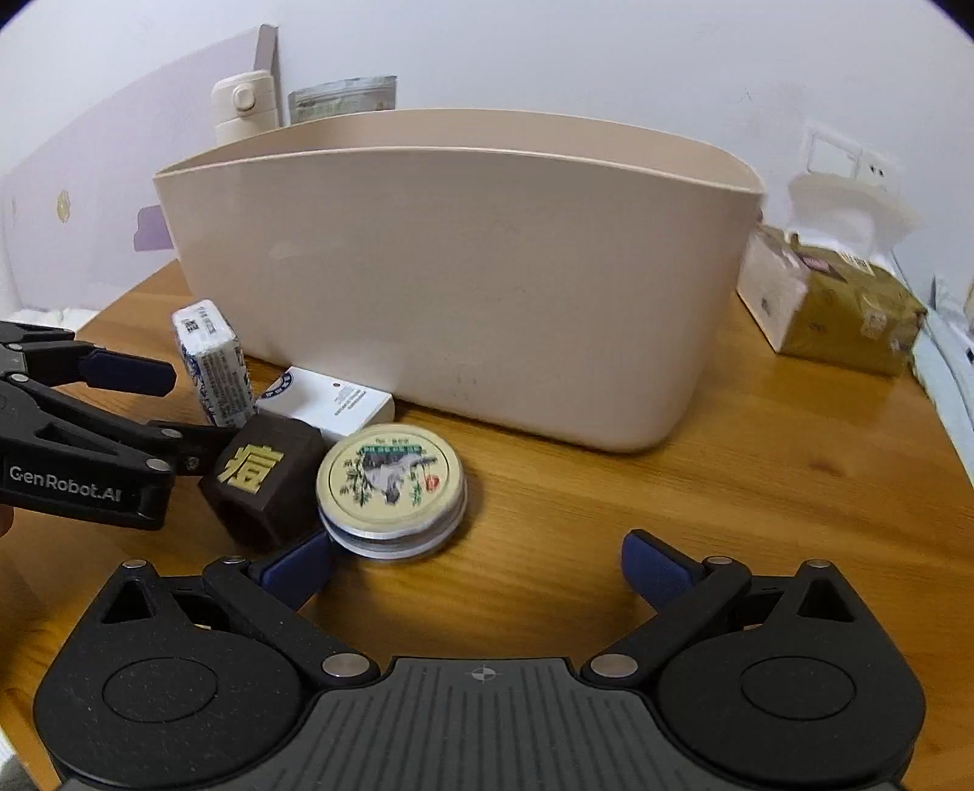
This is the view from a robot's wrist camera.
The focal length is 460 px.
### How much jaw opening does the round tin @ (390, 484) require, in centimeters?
5.1 centimeters.

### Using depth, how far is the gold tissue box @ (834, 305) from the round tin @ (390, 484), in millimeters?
287 millimeters.

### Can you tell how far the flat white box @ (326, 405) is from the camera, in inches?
7.6 inches.

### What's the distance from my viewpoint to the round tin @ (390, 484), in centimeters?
15.3 centimeters.

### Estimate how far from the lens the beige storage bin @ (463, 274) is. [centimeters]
14.2 centimeters.

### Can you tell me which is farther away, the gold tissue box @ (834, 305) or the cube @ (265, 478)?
The gold tissue box.

